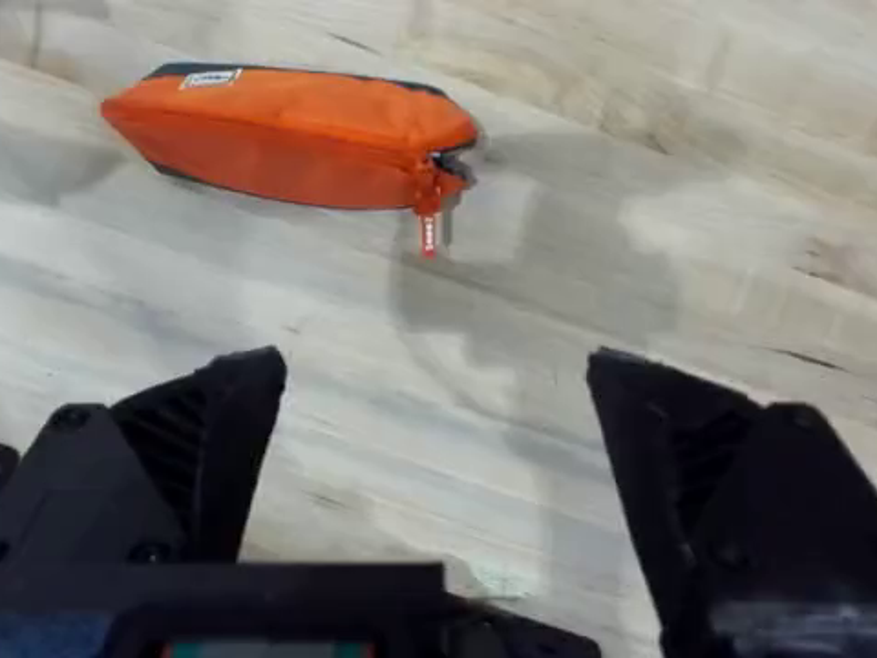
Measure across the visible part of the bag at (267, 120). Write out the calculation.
Actual span ≈ 21.0 cm
Edge pixels: (142, 80), (467, 184)
Span in pixels = √((467 - 142)² + (184 - 80)²) = 341 px
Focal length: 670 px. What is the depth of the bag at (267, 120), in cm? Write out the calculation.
Depth = focal length · actual span / span in pixels = 670 · 21.0 / 341 = 41.3 cm
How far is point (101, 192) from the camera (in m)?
0.49
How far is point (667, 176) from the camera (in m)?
0.47
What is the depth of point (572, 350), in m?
0.50
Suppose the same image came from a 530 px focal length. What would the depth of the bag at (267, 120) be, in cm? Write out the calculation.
Depth = focal length · actual span / span in pixels = 530 · 21.0 / 341 = 32.6 cm
